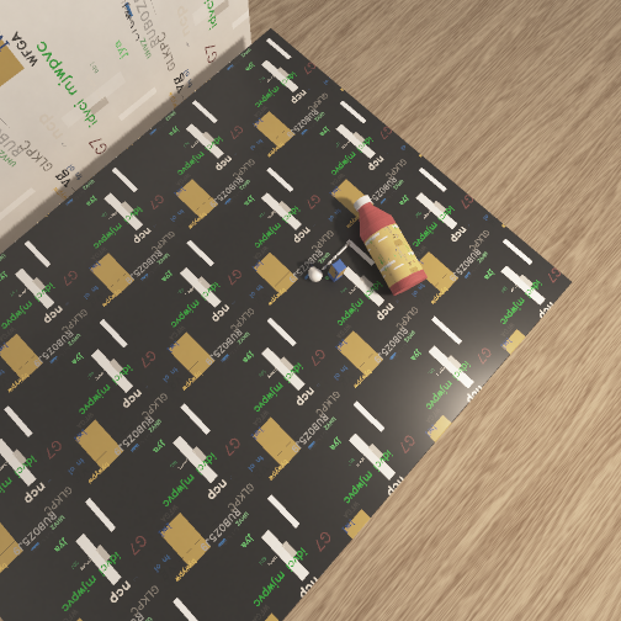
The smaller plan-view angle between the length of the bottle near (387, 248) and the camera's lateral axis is 63 deg.
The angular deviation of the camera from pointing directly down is 13 deg.
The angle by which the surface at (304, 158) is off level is 0 deg.
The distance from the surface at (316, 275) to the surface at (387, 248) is 12.7 cm.
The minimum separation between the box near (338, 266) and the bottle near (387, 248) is 5.7 cm.
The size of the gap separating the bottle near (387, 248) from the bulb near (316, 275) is 9.0 cm.
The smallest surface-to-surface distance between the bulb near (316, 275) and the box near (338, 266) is 1.2 cm.
